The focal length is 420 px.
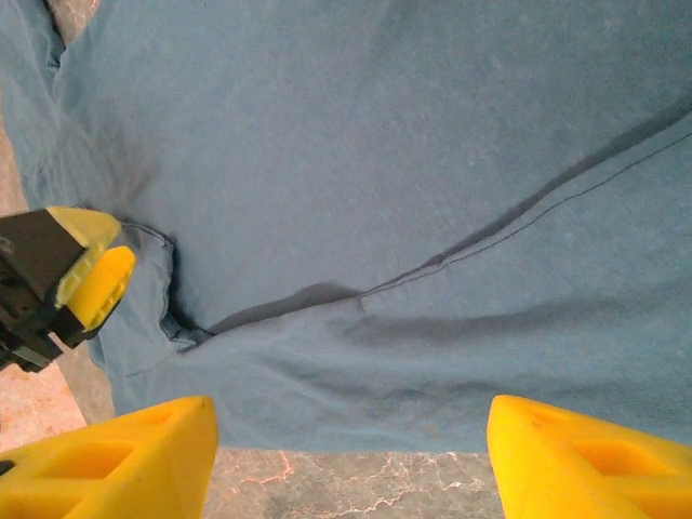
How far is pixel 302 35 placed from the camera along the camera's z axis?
0.20 m

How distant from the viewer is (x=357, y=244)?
0.22 m

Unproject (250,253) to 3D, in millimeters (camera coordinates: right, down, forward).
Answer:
(-66, -2, 277)

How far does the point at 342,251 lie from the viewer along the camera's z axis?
22.9cm

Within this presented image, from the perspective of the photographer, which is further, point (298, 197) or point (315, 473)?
point (315, 473)

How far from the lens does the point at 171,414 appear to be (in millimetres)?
80

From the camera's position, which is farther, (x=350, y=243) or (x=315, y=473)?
(x=315, y=473)

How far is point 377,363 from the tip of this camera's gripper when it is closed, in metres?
0.15

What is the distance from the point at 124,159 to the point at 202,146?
10.7cm

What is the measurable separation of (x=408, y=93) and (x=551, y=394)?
5.68 inches

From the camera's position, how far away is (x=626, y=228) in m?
0.15

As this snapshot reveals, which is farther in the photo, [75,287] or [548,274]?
[75,287]

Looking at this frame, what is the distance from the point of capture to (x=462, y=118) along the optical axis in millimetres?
170

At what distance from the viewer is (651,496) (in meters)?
0.06

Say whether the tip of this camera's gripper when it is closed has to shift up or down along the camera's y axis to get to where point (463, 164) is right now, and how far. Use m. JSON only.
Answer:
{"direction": "up", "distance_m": 0.073}

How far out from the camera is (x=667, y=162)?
0.444 feet

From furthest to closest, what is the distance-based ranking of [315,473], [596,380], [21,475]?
[315,473] → [596,380] → [21,475]

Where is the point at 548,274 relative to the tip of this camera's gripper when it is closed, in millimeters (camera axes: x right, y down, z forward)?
(79, -28, 75)

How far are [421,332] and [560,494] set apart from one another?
0.15 metres

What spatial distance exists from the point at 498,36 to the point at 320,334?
0.18 m

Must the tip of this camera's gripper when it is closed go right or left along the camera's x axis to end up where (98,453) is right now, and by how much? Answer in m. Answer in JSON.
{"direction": "left", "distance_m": 0.043}

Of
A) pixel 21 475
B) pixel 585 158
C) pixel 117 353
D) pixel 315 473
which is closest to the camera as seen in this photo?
pixel 21 475

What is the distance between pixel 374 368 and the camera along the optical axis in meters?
0.24

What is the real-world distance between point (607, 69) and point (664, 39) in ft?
0.05

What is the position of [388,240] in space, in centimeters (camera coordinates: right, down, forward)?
(1.9, -0.8, 21.0)

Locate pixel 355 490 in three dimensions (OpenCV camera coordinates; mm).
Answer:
(3, 162, 290)

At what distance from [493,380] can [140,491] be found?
6.68 inches
